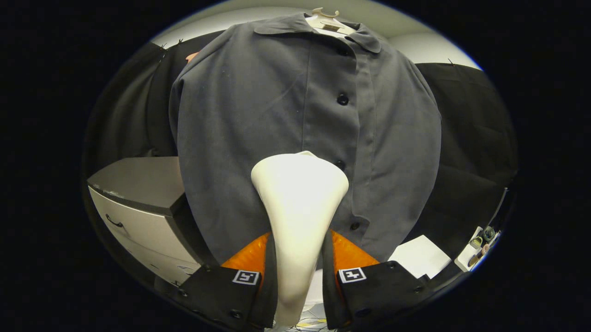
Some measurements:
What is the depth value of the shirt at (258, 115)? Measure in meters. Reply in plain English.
The z-distance from the camera to the shirt at (258, 115) is 0.156 m.
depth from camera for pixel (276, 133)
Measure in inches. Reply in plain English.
The camera sees pixel (276, 133) at a depth of 6.5 in.
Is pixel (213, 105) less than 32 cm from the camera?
Yes.
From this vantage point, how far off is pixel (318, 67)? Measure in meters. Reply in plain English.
Pixel (318, 67) lies at roughly 0.148 m from the camera.
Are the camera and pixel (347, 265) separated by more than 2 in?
Yes.
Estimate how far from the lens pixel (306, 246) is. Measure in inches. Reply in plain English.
From the viewpoint of this photo, pixel (306, 246) is 4.4 in away.
